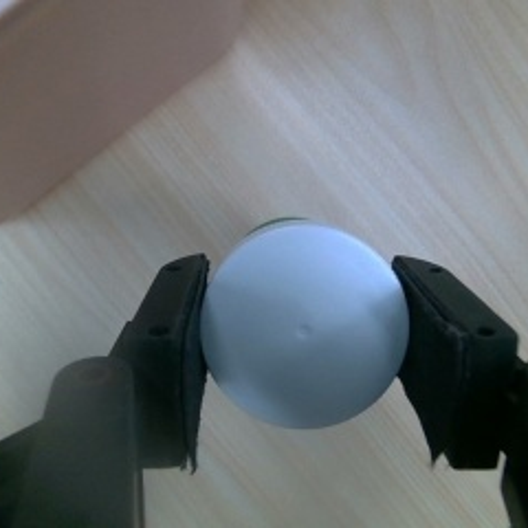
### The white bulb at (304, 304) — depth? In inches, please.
3.4 in from the camera.

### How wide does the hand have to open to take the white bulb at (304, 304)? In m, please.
roughly 0.037 m

